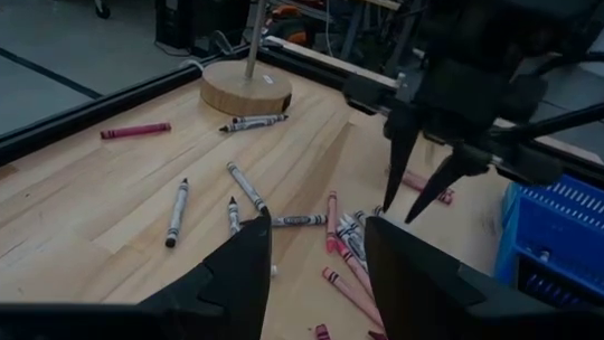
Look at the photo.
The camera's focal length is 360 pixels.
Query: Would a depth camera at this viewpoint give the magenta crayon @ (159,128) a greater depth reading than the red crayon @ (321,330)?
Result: Yes.
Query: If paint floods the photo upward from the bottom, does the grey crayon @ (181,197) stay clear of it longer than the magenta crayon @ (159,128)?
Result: No.
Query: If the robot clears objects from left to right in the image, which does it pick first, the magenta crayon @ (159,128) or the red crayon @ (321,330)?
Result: The magenta crayon.
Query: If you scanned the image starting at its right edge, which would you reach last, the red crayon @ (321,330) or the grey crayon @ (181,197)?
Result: The grey crayon.
